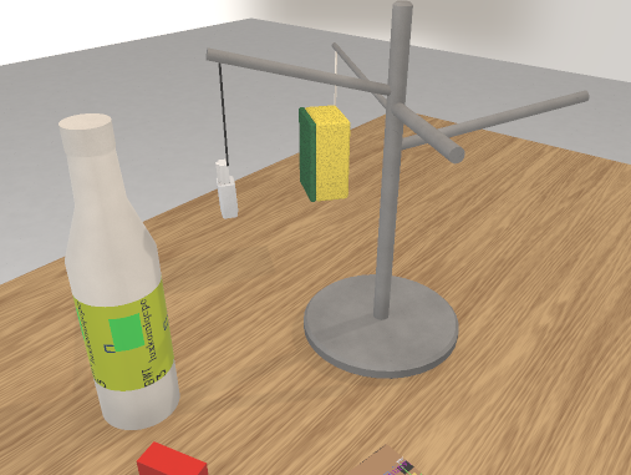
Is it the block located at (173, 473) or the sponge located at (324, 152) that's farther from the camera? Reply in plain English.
When the block located at (173, 473) and the sponge located at (324, 152) are compared by camera distance, the farther is the sponge.
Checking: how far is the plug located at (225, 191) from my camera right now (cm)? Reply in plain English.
Measured from the camera, the plug located at (225, 191) is 45 centimeters away.
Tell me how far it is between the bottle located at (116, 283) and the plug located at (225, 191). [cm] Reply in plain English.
The straight-line distance between the bottle located at (116, 283) and the plug located at (225, 191) is 11 centimeters.
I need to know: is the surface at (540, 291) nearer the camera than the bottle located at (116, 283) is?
no
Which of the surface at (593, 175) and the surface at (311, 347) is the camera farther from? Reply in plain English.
Out of the surface at (593, 175) and the surface at (311, 347), the one further from the camera is the surface at (593, 175).
